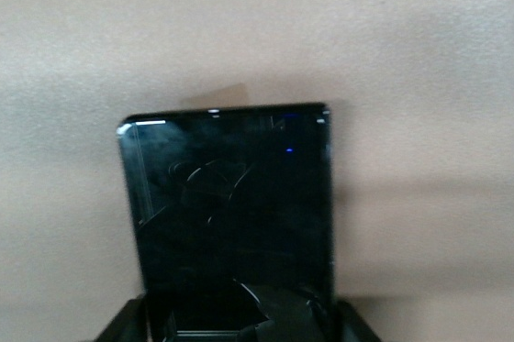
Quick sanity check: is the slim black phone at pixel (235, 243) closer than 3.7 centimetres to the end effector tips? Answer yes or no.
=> no
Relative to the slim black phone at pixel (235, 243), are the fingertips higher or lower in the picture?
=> lower
